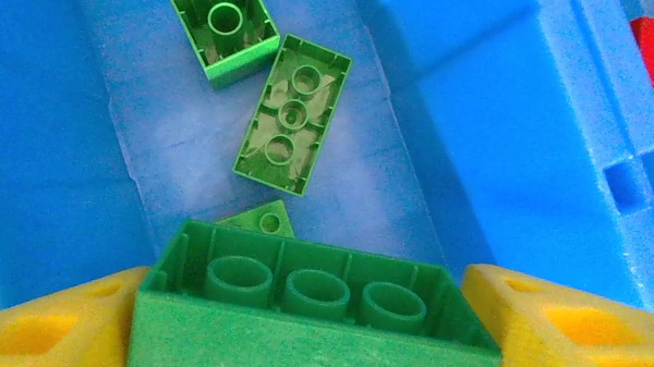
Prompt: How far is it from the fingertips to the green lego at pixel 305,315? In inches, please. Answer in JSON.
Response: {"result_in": 0.7}

